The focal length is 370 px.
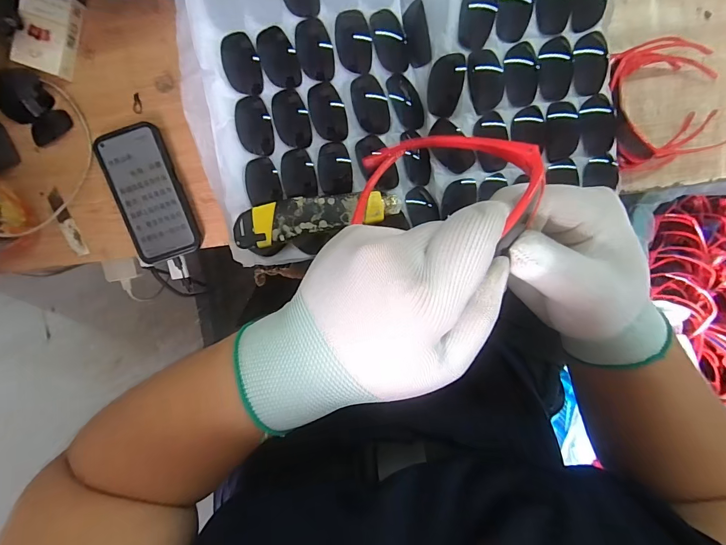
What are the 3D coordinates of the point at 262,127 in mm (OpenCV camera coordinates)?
(-104, -151, 384)

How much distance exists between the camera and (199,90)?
36.2 cm

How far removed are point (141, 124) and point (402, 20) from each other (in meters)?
0.332

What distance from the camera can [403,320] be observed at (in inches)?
6.05

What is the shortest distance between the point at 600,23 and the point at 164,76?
0.481 m

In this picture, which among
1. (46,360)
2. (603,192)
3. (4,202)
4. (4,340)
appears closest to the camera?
(603,192)

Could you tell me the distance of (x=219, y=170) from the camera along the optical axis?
0.371m

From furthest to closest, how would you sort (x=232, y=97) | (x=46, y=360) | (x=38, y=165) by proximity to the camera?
(x=46, y=360) → (x=38, y=165) → (x=232, y=97)

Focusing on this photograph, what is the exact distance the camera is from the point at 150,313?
90.2 cm

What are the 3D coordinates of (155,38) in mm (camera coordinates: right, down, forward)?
(-247, -278, 440)

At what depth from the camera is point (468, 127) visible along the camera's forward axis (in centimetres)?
36.3

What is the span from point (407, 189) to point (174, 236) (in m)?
0.305

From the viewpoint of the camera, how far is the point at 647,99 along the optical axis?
46.8 centimetres

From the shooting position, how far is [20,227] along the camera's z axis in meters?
0.442

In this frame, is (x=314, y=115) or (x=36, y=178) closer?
(x=314, y=115)

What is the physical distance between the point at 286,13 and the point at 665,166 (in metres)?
0.494

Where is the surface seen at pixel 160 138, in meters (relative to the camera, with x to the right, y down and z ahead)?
(-0.251, -0.166, 0.458)

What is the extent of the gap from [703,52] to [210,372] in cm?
63.4

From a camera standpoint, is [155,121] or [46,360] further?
[46,360]

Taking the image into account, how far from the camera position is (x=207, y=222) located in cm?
48.5

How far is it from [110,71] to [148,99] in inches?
2.07

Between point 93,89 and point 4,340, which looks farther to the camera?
point 4,340

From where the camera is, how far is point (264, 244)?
0.351m
